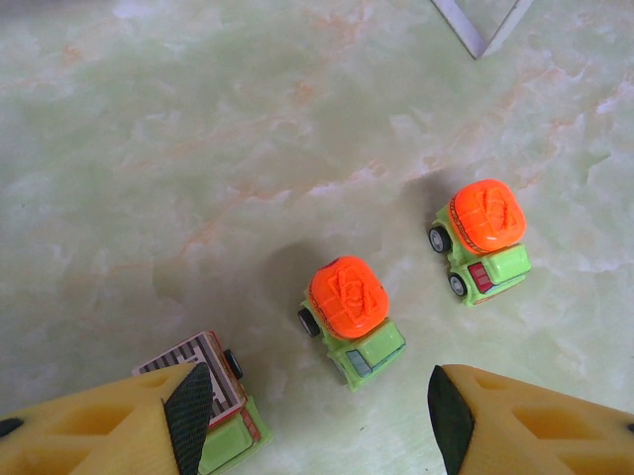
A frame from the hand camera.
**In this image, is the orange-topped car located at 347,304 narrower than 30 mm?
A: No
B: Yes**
A

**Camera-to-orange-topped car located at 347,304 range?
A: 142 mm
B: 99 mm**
A

